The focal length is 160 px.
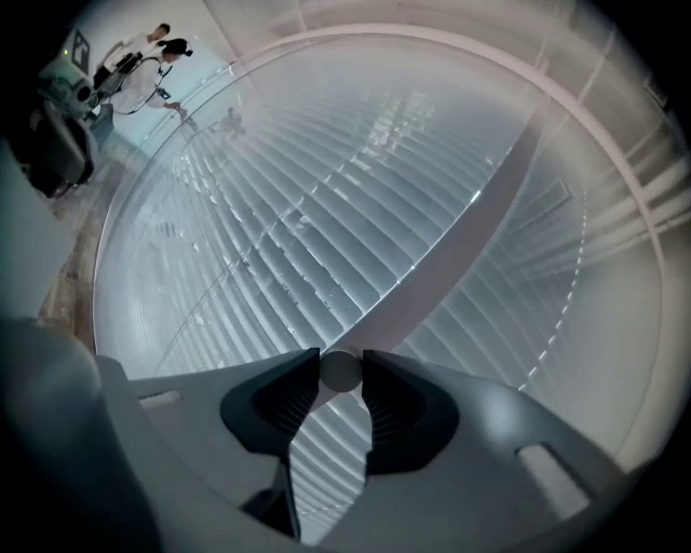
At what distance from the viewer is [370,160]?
0.603 feet

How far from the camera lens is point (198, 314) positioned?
18.0cm

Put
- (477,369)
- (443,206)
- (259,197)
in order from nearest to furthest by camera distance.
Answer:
(477,369) < (443,206) < (259,197)

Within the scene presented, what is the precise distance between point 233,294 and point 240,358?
76 mm

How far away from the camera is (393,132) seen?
0.190 metres

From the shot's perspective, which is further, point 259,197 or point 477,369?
point 259,197

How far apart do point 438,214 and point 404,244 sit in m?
0.054

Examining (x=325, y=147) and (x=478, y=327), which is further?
(x=325, y=147)

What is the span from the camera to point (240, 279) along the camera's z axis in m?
0.179

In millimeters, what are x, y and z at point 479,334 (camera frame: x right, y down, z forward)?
(130, 58, 124)

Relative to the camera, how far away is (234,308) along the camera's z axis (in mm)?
173

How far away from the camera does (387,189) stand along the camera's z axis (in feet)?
0.563

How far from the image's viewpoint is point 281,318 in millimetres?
161

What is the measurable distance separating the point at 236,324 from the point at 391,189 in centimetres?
23.8

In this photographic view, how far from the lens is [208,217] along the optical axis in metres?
0.213

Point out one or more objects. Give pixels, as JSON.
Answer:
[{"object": "bead chain", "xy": [572, 293]}]

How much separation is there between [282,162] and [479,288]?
0.296 meters

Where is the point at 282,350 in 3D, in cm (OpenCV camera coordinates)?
(-6.3, 8.0, 15.4)
